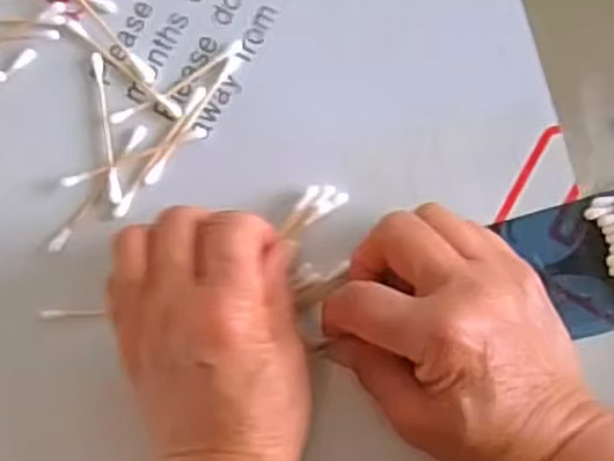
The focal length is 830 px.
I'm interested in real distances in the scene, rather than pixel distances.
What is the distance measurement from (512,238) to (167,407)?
16.9 cm

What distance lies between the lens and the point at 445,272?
335 millimetres

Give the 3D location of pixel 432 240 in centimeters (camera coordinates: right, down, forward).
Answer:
(5.3, 0.4, 34.4)

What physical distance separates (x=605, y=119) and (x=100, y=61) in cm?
24.0

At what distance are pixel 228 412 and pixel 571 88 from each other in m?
0.21

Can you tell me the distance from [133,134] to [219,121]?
0.04 meters

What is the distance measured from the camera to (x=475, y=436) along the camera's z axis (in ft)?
1.06

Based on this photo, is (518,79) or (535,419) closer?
(535,419)

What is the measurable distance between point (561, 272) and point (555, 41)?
10.8 centimetres

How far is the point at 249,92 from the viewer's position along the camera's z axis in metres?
0.40

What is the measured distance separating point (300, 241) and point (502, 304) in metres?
0.10

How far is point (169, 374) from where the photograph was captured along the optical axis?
0.33 metres

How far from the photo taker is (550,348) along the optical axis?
343 mm

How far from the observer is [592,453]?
1.021ft

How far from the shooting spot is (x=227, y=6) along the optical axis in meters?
0.40

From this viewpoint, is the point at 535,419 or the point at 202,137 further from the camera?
the point at 202,137

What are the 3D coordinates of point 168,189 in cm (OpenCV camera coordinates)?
(-6.5, -2.0, 39.8)

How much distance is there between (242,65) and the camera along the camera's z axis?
397 mm

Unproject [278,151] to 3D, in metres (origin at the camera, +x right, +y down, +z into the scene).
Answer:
(-0.013, -0.038, 0.396)

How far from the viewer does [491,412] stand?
1.043ft
